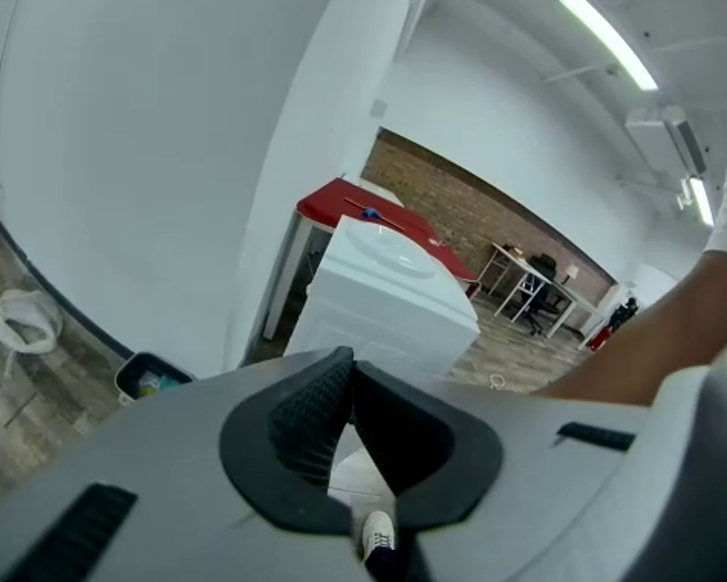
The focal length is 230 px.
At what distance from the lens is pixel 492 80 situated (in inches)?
71.42

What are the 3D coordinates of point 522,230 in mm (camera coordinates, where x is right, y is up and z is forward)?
(2248, 772, 2826)

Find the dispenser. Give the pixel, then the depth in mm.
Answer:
[374,285], 315 mm

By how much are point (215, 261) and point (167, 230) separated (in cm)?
13.5

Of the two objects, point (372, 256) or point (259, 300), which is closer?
point (372, 256)

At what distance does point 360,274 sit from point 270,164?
0.268m

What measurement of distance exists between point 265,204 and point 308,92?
248 millimetres

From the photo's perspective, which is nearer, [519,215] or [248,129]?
[248,129]

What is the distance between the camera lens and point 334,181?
1421 millimetres

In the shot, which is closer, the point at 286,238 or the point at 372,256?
the point at 372,256

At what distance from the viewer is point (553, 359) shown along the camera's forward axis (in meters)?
2.546

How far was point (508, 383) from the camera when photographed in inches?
73.17

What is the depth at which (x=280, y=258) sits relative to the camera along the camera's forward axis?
2.972 ft

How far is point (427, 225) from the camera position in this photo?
1434 mm

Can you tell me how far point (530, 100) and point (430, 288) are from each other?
10.953 ft

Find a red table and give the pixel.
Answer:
(366, 198)

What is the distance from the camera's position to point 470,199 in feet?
8.764

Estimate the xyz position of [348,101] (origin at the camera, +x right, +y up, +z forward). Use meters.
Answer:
(-0.055, 0.759, 0.740)

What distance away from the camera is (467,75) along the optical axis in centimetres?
181.7
